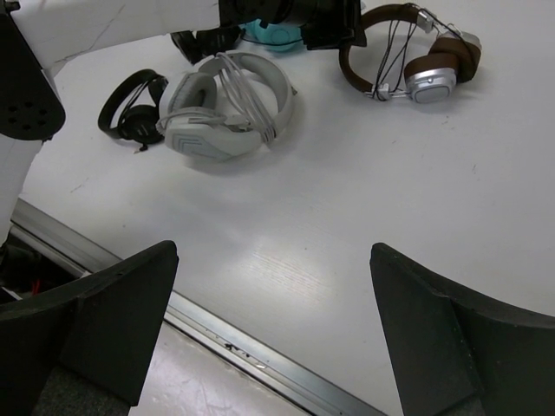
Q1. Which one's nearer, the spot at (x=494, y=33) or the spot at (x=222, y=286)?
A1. The spot at (x=222, y=286) is the nearer one.

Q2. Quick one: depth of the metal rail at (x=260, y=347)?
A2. Approximately 440mm.

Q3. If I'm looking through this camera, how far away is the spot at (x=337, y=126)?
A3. About 548mm from the camera.

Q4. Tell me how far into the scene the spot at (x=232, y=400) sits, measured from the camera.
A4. I'd say 413mm.

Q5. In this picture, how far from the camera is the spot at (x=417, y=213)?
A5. Depth: 466mm.

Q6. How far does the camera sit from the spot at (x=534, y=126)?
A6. The depth is 480mm.

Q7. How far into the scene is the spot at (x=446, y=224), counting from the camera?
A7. Maybe 452mm.

